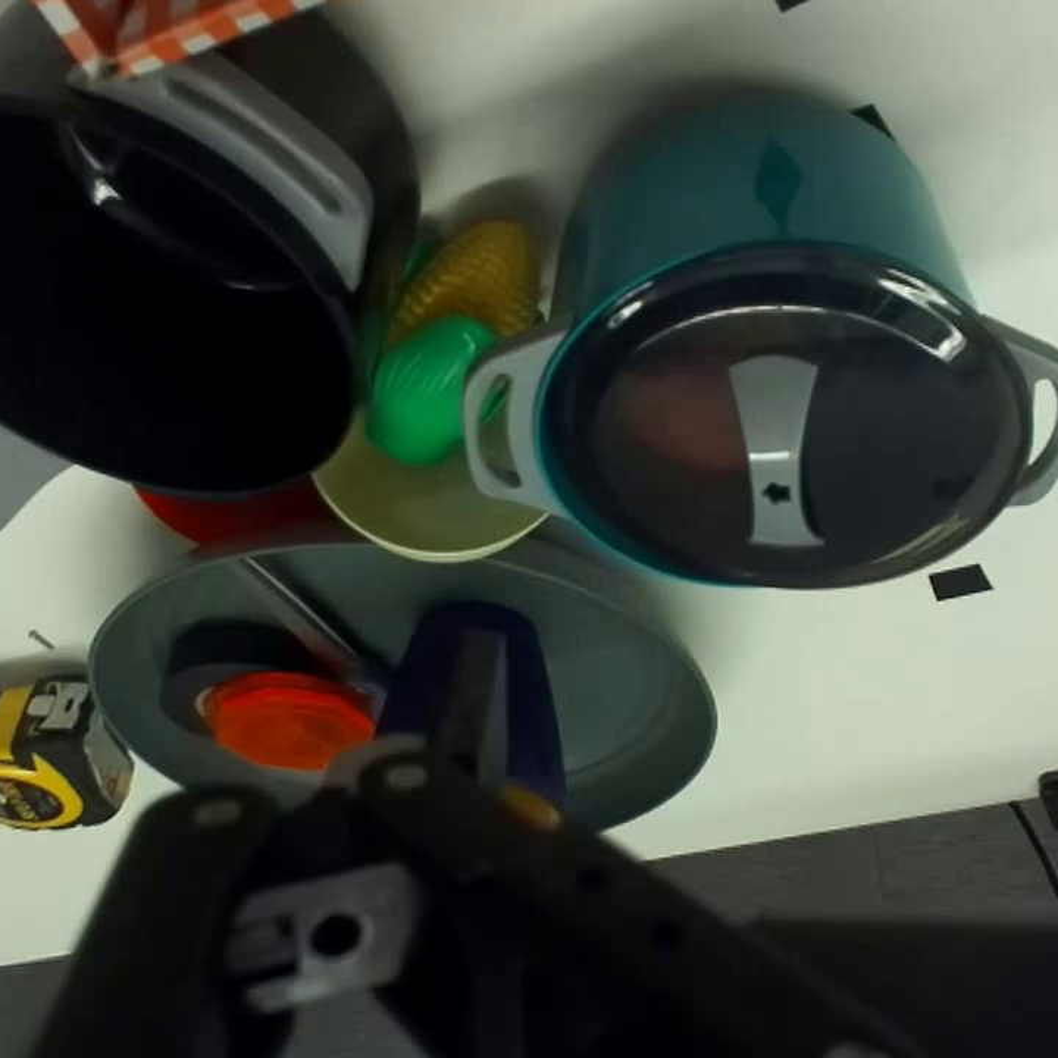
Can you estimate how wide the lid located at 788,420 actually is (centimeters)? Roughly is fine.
~11 cm
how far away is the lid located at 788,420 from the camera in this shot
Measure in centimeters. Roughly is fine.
~24 cm
